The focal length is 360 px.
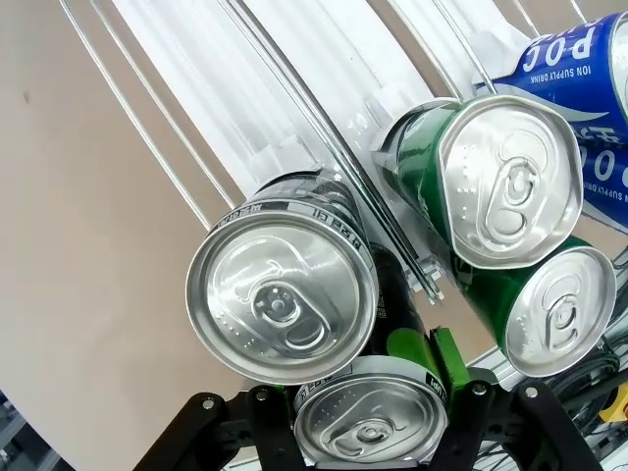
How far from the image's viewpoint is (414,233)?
23.0cm

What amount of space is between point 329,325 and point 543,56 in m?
0.143

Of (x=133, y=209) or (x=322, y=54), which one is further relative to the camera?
(x=133, y=209)

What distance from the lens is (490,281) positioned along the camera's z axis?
0.116 metres

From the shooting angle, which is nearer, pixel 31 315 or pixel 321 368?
pixel 321 368

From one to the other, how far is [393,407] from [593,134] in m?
0.131

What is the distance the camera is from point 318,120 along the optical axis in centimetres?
21.4

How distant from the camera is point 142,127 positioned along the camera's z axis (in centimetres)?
22.6

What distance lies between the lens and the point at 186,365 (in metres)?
0.283

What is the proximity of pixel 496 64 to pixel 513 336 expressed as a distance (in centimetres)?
14.9

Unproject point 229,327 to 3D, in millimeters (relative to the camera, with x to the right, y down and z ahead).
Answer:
(-24, 25, 98)

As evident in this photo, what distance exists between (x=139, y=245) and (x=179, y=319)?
67 millimetres

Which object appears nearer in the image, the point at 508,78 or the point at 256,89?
the point at 508,78

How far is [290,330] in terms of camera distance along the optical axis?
3.59 inches

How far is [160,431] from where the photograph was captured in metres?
0.312

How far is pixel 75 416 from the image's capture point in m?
0.323

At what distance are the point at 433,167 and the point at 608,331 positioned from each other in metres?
0.565

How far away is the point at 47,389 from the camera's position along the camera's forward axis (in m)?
0.315

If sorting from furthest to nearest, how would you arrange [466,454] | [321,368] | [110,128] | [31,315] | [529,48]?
[31,315]
[110,128]
[529,48]
[321,368]
[466,454]

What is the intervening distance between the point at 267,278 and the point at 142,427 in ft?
1.123

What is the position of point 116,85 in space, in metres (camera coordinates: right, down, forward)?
(-0.145, -0.113, 0.218)

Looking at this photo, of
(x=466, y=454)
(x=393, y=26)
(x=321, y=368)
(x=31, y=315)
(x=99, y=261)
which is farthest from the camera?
(x=31, y=315)

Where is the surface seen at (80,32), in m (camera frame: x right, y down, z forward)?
(-0.185, -0.164, 0.205)
